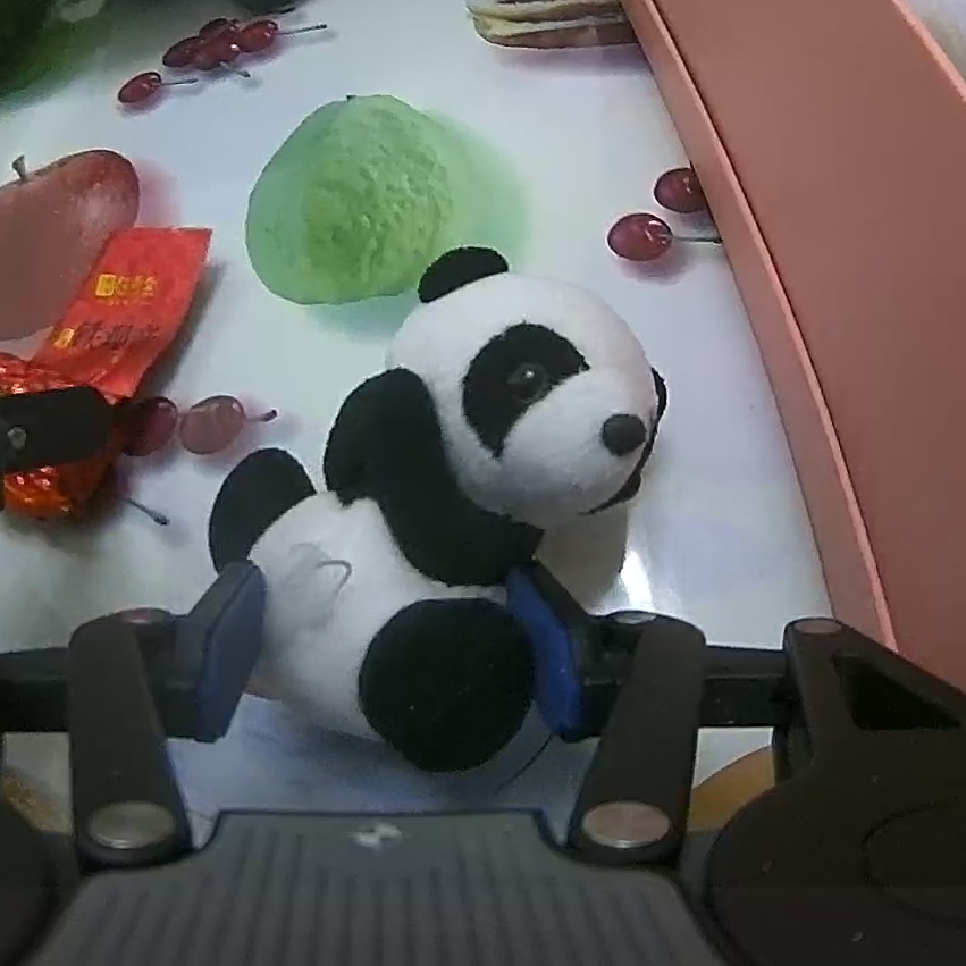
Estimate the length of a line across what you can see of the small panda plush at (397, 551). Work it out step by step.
Real span ≈ 8.6 cm
Endpoints: (315, 721), (532, 277)
Span in the image = √((532 - 315)² + (721 - 277)²) = 494 px
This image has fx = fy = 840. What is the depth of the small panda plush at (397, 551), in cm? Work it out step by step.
Distance from the camera = focal length · real span / span in the image = 840 · 8.6 / 494 = 14.6 cm
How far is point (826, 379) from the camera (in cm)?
16.7
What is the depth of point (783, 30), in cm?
15.2
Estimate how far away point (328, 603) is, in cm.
13.5
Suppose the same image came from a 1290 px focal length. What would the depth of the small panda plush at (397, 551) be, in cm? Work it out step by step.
Distance from the camera = focal length · real span / span in the image = 1290 · 8.6 / 494 = 22.5 cm
